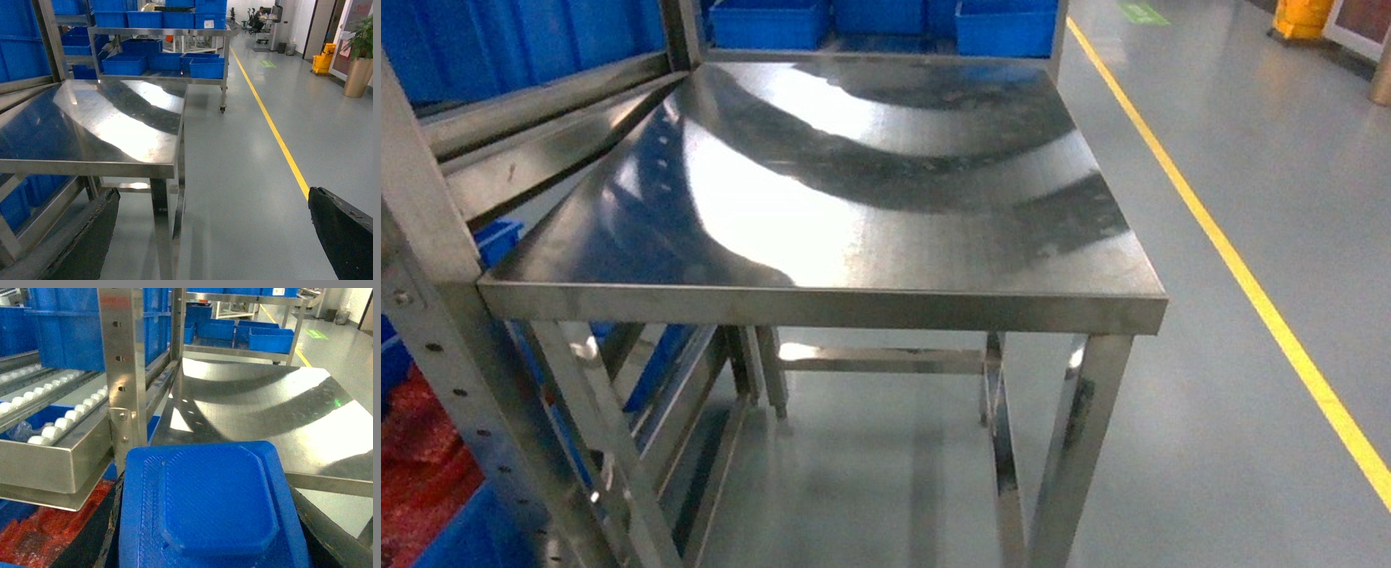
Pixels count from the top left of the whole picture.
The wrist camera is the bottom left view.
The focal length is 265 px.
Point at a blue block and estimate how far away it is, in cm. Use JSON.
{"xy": [212, 510], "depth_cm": 6.5}
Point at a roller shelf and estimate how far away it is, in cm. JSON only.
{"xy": [37, 466], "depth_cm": 33.8}
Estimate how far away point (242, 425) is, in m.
0.632
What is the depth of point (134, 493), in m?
0.069
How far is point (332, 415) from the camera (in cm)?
68.7
